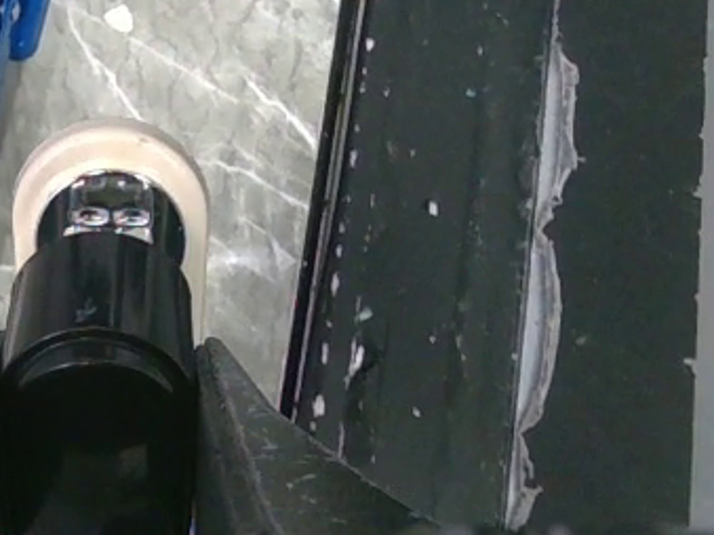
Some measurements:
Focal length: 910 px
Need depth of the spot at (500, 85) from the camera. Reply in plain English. Relative to the camera, the spot at (500, 85) sits at a depth of 32.0 cm.
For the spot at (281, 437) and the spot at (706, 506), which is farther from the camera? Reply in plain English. In this photo, of the spot at (281, 437) and the spot at (706, 506), the more distant one is the spot at (706, 506).
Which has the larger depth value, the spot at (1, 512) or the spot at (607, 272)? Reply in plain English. Of the spot at (1, 512) and the spot at (607, 272), the more distant from the viewpoint is the spot at (607, 272).
